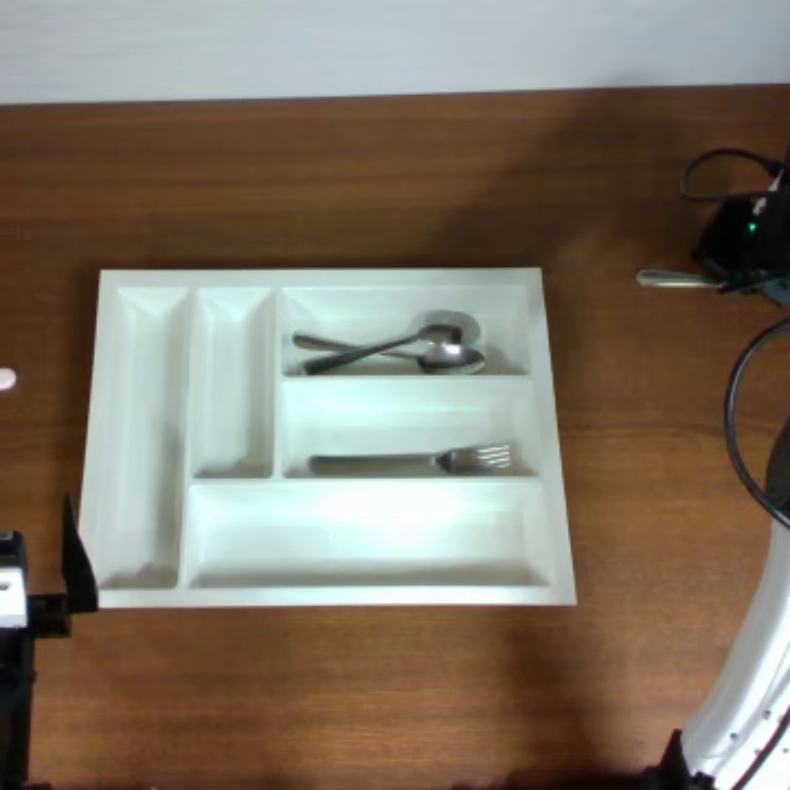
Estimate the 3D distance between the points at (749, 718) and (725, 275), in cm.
44.0
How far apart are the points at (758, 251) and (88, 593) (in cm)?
63.0
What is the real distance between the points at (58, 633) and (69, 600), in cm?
2.6
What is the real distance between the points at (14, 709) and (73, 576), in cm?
9.7
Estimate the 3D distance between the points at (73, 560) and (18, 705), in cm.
10.4
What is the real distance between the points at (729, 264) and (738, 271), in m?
0.010
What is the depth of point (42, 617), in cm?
70.8
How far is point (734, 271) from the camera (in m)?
0.928
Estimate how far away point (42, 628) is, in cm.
73.1
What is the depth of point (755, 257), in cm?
88.1
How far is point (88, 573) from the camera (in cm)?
71.6
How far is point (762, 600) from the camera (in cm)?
65.9
